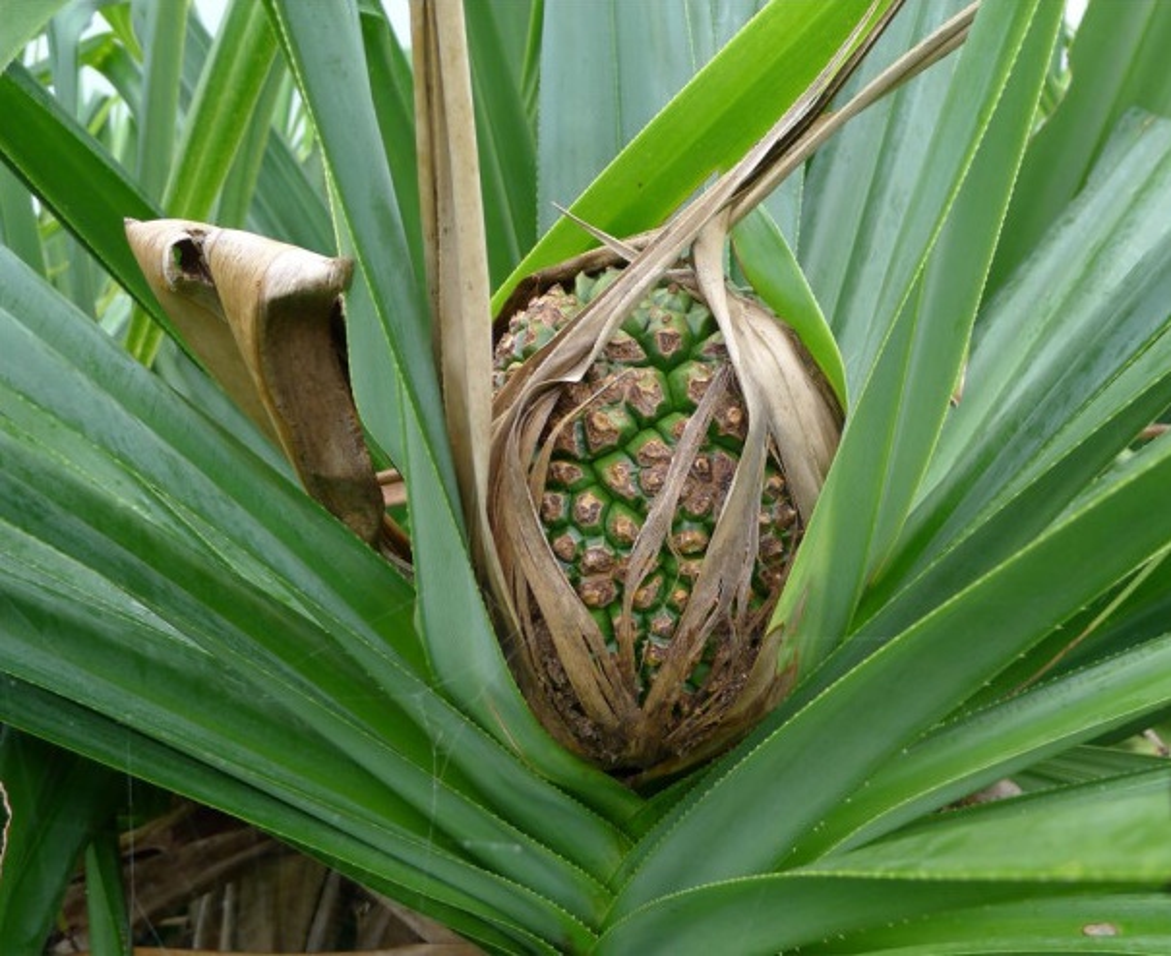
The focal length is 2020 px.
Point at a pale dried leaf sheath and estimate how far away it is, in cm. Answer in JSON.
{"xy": [279, 349], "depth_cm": 76.2}
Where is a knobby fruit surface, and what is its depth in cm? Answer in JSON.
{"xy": [618, 509], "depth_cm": 79.5}
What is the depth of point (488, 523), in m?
0.78
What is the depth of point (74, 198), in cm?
90.6
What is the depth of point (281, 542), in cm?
80.8
